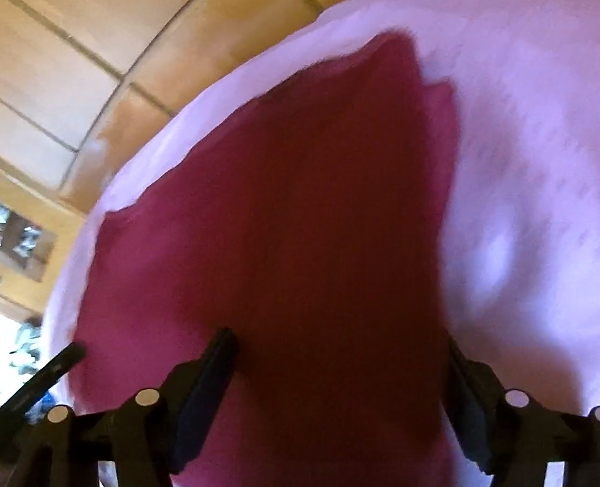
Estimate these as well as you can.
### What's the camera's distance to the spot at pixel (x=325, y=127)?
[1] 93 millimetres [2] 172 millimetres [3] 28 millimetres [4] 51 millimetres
2

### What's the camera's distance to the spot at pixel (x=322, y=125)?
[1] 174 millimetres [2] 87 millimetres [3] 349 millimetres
1

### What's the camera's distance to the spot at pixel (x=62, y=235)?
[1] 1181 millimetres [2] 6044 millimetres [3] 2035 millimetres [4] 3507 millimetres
3

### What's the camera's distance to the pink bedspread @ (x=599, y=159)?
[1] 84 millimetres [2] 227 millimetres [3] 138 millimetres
1

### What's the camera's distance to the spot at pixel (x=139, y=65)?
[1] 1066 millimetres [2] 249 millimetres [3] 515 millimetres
3

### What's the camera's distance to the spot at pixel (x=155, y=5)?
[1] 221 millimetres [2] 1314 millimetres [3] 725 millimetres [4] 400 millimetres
4

